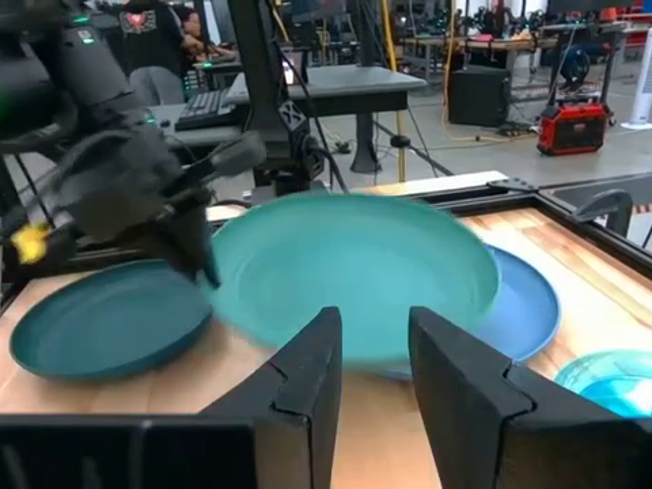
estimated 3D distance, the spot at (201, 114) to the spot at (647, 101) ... 420cm
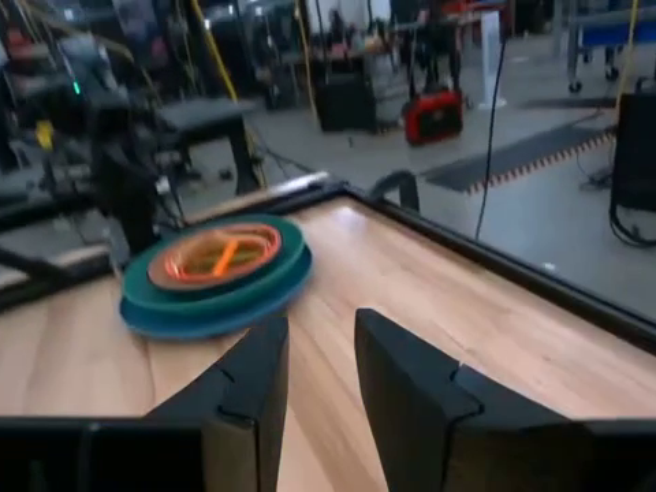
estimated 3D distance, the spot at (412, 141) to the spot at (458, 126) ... 41cm
